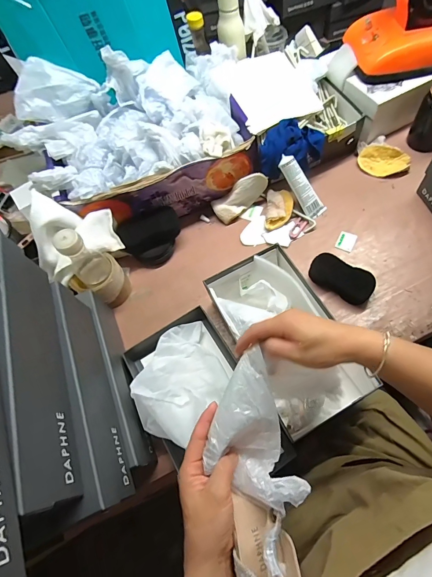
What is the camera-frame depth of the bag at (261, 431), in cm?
35.8
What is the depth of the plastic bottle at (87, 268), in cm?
57.3
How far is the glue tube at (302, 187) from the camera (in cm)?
68.2
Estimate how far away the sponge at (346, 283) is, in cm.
62.6
